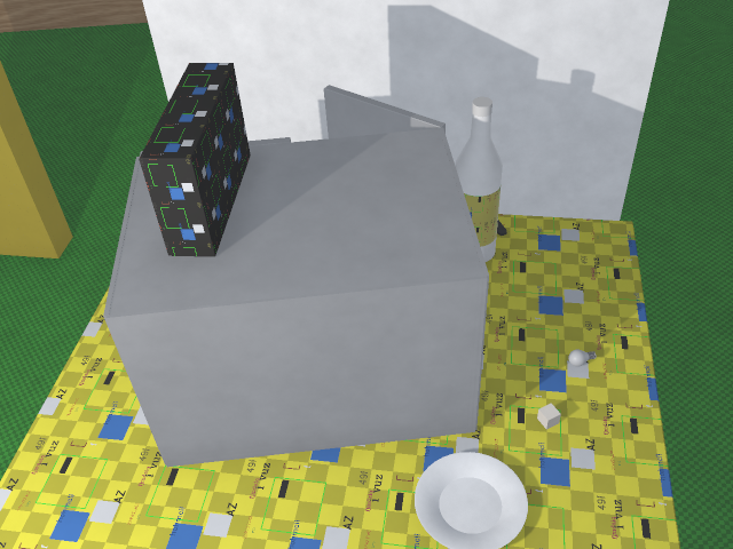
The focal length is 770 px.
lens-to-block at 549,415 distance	1087 millimetres
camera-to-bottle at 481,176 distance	1224 millimetres
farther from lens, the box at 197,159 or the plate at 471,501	the plate
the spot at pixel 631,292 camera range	1284 millimetres
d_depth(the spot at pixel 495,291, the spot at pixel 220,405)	300 millimetres
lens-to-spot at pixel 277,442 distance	1070 millimetres
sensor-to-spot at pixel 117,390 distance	1189 millimetres
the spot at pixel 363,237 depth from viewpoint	954 millimetres
